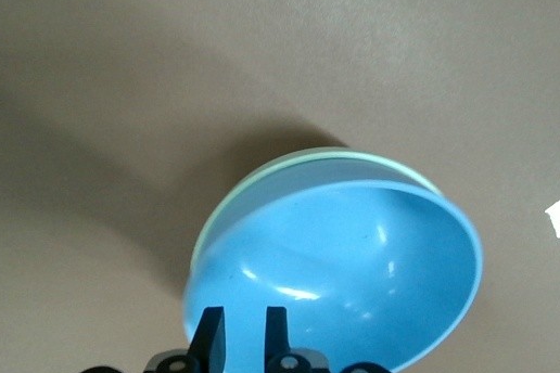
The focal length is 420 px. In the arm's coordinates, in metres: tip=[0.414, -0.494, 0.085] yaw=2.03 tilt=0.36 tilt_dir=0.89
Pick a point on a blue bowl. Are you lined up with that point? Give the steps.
Blue bowl: pixel (338, 235)
Spot straight below the gripper: (233, 247)
Offset right in the picture ~ 0.056 m
Offset up in the picture ~ -0.001 m
Picture right, in the arm's axes = (cos(yaw), sin(yaw)) = (cos(2.03), sin(2.03)) = (-0.443, 0.896)
Picture up, in the arm's axes = (-sin(yaw), cos(yaw)) = (-0.896, -0.443)
Move = offset right * picture right + offset up * picture up = 0.056 * (-0.443, 0.896) + (-0.001) * (-0.896, -0.443) = (-0.024, 0.051) m
Goal = tip + move = (0.414, -0.494) + (-0.024, 0.051) = (0.390, -0.443) m
Distance to move = sqrt((-0.024)**2 + 0.051**2) = 0.056 m
Lined up (within 0.02 m)? 0.056 >= 0.02, so no
